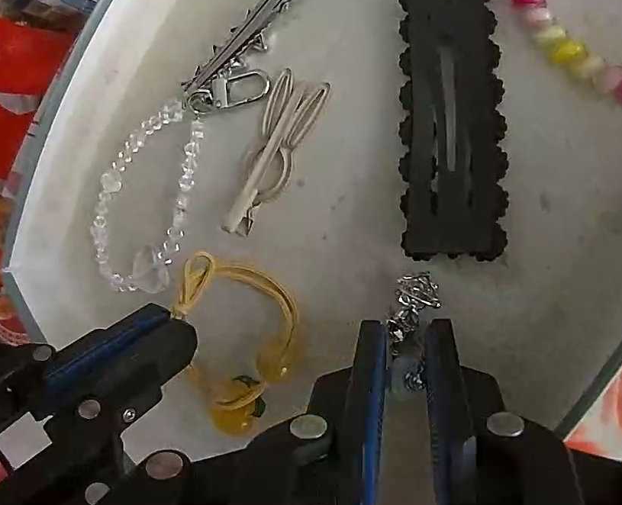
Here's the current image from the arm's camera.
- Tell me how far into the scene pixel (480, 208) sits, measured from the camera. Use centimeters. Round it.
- About 11 cm
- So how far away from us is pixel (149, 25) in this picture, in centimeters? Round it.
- About 18 cm
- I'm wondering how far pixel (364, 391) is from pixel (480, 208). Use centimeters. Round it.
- About 5 cm
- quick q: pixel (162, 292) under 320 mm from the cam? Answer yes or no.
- Yes
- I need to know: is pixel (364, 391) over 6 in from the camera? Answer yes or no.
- No
